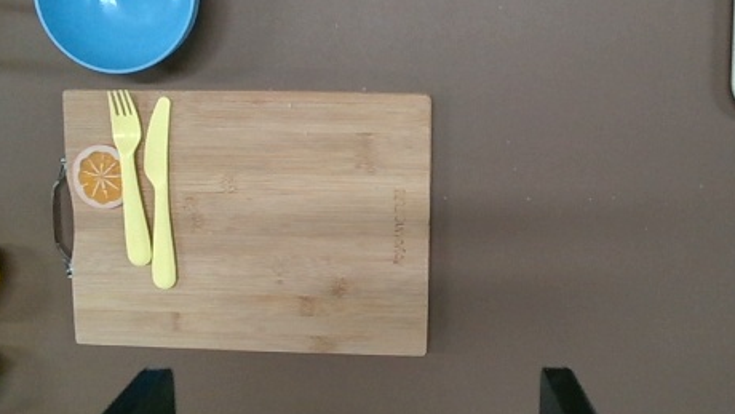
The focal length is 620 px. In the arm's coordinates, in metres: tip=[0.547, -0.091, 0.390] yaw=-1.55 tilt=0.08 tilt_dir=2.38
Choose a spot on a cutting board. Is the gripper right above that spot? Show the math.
Cutting board: pixel (282, 237)
Spot straight below the gripper: (410, 155)
Error right in the image ≈ -0.118 m
Error up in the image ≈ -0.073 m
Image right, in the arm's axes = (cos(yaw), sin(yaw)) = (cos(-1.55), sin(-1.55)) = (0.021, -1.000)
Image up, in the arm's axes = (-sin(yaw), cos(yaw)) = (1.000, 0.021)
Move = error right * image right + error up * image up = -0.118 * (0.021, -1.000) + (-0.073) * (1.000, 0.021) = (-0.075, 0.116) m
Target = tip + move = (0.547, -0.091) + (-0.075, 0.116) = (0.472, 0.025) m
Length of the move = sqrt((-0.075)^2 + 0.116^2) = 0.138 m
Lined up (within 0.02 m)? 0.138 >= 0.02, so no
